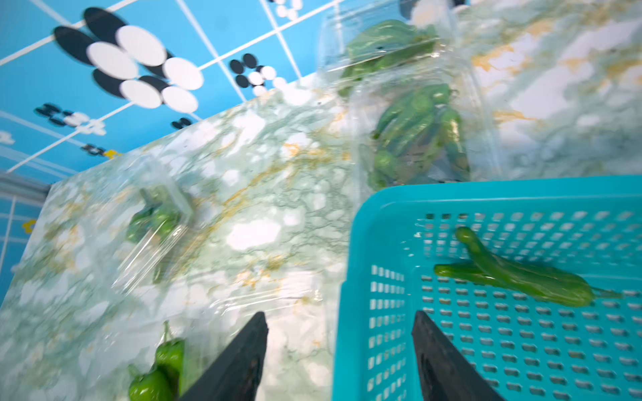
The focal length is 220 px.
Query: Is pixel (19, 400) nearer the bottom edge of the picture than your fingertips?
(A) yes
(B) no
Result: (A)
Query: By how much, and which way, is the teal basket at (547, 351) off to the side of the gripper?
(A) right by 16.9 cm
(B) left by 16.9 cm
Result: (A)
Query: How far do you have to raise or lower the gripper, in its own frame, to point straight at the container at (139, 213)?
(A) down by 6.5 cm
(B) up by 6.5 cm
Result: (A)
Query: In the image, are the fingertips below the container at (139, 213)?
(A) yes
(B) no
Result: (A)
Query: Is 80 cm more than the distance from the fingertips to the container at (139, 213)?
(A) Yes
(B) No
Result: (A)
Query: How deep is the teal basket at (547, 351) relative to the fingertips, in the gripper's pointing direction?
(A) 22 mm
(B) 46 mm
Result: (B)
